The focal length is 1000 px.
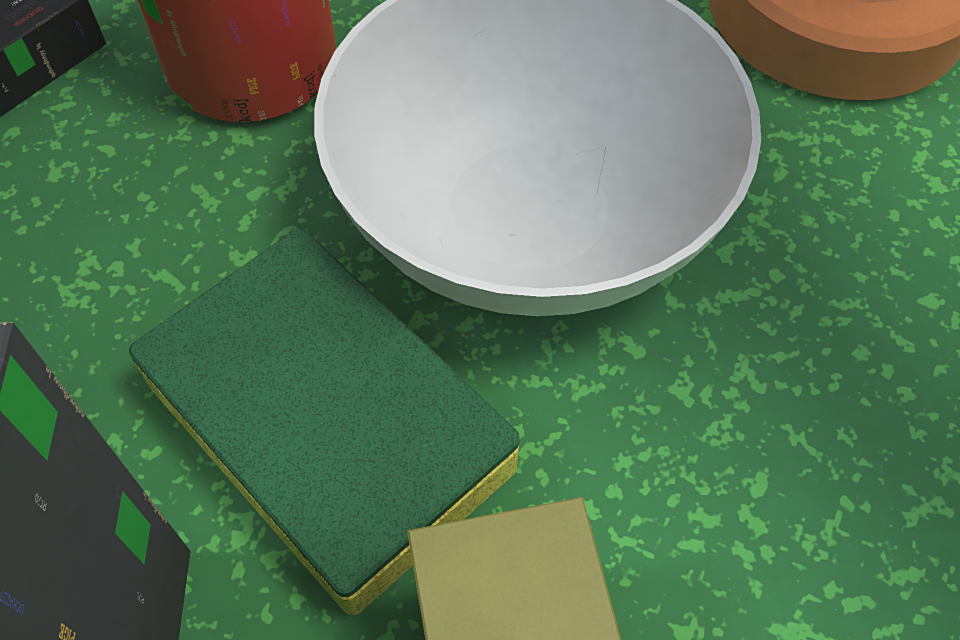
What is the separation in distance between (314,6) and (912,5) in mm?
242

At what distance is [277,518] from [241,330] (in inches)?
2.70

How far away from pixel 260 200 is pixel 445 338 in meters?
0.098

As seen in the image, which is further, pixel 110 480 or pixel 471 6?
pixel 471 6

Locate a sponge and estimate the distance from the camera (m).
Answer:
(327, 414), 0.319 m

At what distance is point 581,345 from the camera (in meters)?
0.365

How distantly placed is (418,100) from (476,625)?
8.74 inches

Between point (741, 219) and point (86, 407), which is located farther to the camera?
point (741, 219)

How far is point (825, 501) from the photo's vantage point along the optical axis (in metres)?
0.334

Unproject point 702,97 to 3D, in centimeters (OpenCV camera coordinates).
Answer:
(8.4, -8.4, 37.5)

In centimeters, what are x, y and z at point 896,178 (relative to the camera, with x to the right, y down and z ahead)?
(17.0, -5.8, 40.6)

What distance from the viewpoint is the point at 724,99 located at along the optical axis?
1.195ft

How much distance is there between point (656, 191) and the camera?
38.6 cm

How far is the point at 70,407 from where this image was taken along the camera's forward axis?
0.227 metres

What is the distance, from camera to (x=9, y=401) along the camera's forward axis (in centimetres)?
19.7

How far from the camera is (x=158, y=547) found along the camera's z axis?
290 mm

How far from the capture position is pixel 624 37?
0.393 metres

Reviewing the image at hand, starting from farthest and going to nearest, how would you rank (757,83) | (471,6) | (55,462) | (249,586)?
(757,83)
(471,6)
(249,586)
(55,462)
